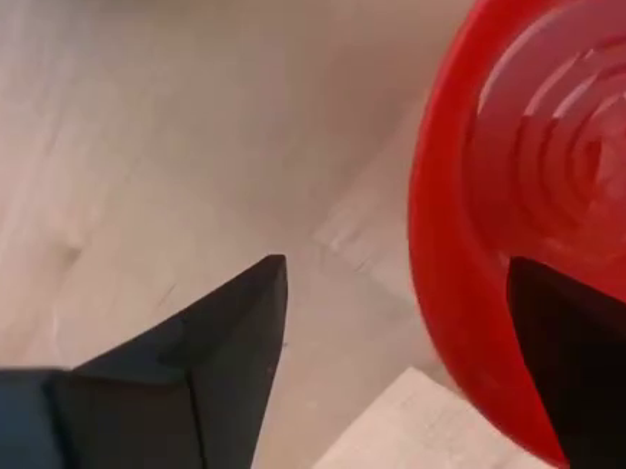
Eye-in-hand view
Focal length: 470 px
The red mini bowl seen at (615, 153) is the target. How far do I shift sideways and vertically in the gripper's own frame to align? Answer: 5.4 centimetres right / 2.9 centimetres up
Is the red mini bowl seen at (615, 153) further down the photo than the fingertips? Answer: no
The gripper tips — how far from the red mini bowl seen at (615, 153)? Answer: around 6.4 centimetres
